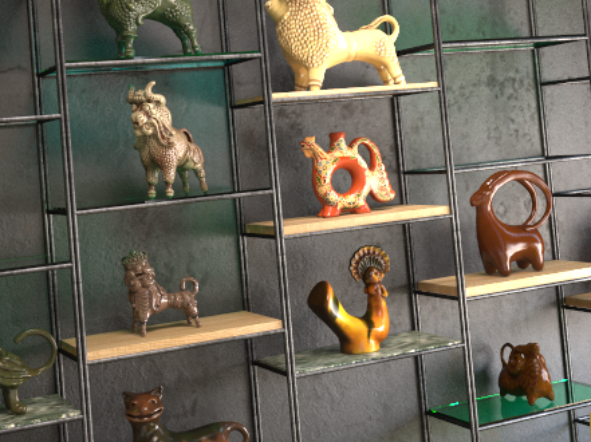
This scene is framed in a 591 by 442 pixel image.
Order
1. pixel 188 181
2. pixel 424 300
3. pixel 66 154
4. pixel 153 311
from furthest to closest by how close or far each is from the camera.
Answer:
1. pixel 424 300
2. pixel 188 181
3. pixel 153 311
4. pixel 66 154

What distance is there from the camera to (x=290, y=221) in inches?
122

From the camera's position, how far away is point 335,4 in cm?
327

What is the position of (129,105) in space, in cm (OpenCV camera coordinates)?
(-42, -30, 305)

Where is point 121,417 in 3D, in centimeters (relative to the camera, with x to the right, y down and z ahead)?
(-43, 48, 307)

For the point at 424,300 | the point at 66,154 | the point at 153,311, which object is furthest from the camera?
the point at 424,300

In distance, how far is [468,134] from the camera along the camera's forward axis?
345 centimetres

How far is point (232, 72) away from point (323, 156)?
0.34 m

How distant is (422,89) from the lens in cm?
308

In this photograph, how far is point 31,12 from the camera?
2937mm

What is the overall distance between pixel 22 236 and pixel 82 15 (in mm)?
567

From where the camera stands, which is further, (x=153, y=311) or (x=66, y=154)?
(x=153, y=311)

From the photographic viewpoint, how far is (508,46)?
135 inches

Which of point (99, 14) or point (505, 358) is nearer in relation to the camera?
point (99, 14)

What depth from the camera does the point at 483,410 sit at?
10.9ft

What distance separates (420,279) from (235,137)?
0.69 metres

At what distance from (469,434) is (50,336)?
1281mm

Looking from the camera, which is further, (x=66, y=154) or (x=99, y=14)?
(x=99, y=14)

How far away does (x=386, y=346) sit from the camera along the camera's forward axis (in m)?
3.19

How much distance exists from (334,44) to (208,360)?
879mm

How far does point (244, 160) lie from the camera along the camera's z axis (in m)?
3.18

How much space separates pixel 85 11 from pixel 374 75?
83 cm

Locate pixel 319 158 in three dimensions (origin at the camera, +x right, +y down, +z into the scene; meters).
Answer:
(0.06, -0.16, 3.10)
